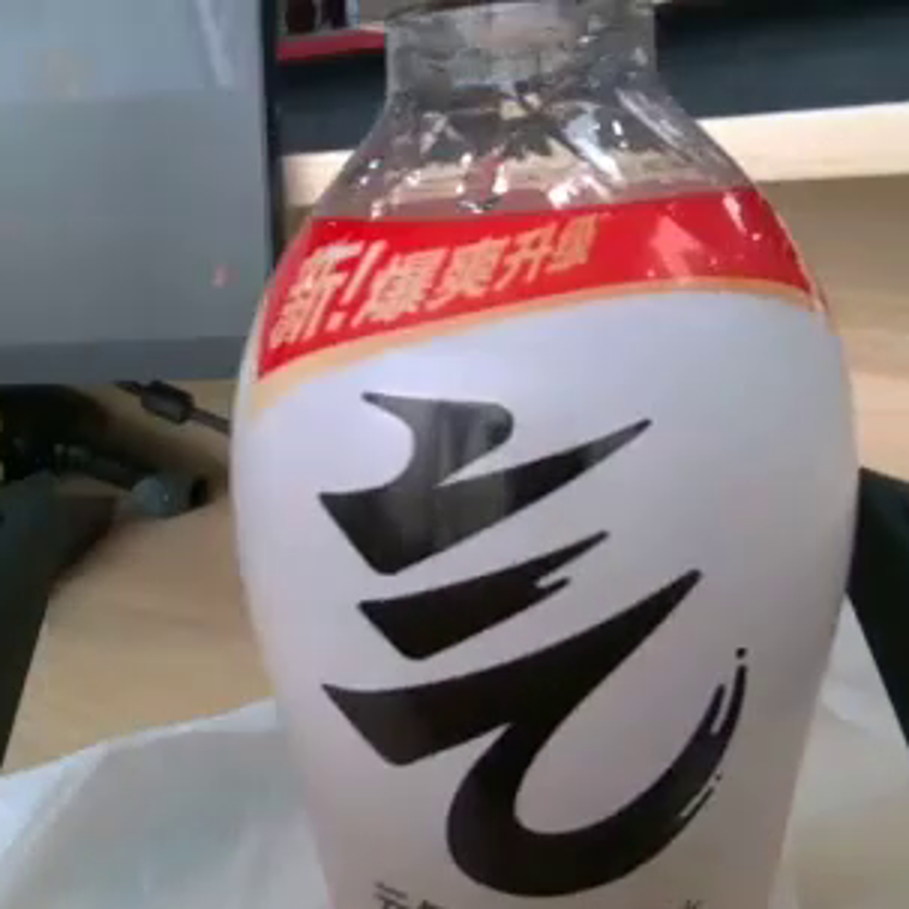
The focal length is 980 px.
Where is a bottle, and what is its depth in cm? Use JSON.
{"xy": [547, 454], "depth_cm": 8.3}
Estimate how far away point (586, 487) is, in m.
0.084
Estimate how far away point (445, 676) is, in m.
0.090
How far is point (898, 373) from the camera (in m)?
0.384
